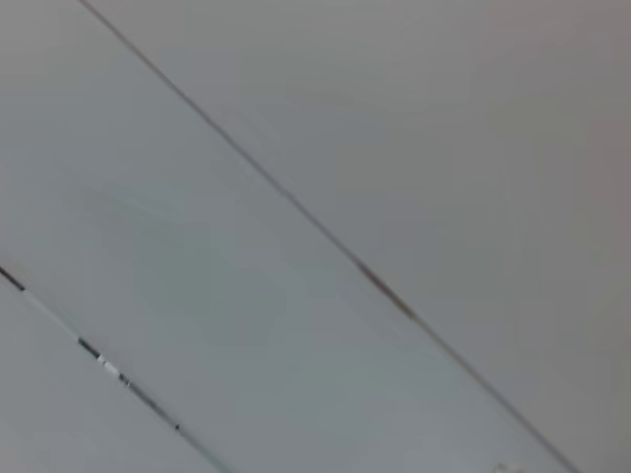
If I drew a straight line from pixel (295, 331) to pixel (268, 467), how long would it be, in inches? Approx. 9.2 inches.
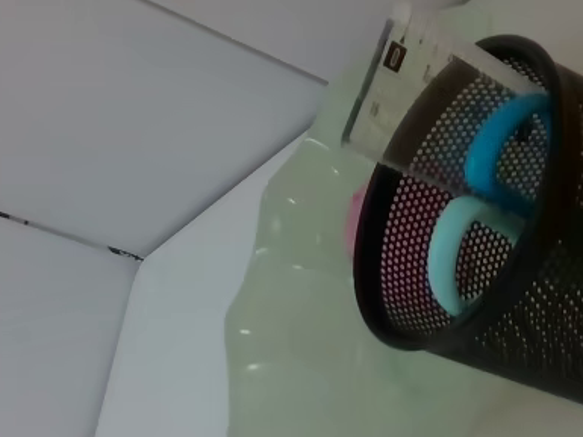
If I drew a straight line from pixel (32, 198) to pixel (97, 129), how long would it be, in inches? Approx. 6.7 inches.
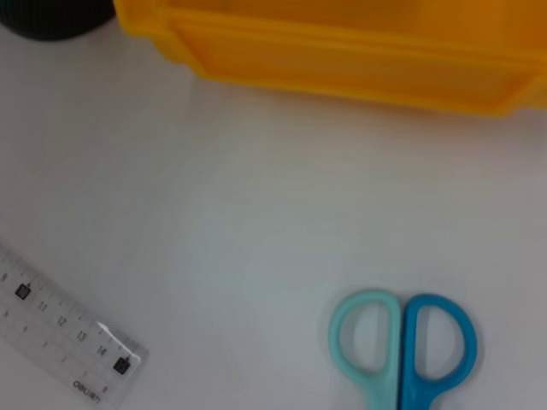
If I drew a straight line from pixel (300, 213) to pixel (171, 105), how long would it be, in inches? Approx. 2.8 inches.
